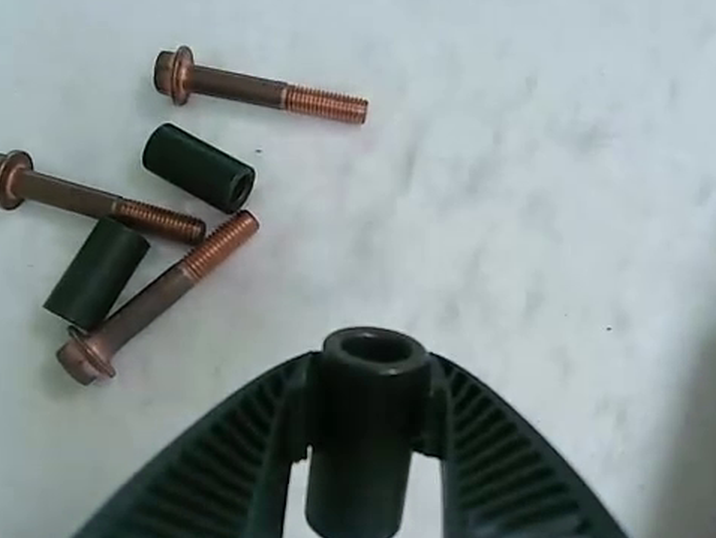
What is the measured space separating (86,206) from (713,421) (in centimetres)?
21.7

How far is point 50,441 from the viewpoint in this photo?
218 millimetres

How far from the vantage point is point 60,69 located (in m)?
0.254

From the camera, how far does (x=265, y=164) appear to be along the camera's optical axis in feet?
0.794

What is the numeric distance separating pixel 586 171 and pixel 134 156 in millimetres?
161

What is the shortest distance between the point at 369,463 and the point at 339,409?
12 millimetres

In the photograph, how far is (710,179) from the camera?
0.235 m

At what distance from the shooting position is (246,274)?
0.231m

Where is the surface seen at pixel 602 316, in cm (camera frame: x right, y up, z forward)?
(8.2, -1.6, 22.3)

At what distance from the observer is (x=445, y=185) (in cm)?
23.8

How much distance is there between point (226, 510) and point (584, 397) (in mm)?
156

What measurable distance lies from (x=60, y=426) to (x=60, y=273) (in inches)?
1.99

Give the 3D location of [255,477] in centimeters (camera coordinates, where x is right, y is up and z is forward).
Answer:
(-1.5, -3.0, 9.7)

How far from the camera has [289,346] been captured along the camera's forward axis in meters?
0.224

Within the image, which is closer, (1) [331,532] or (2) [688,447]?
(1) [331,532]

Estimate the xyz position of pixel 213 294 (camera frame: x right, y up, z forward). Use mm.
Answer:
(-49, -9, 229)

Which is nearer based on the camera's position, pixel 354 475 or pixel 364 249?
pixel 354 475

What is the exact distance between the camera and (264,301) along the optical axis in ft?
0.749

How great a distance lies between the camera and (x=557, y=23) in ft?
0.832

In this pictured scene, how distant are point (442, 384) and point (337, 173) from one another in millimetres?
133

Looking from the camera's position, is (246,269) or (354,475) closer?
(354,475)
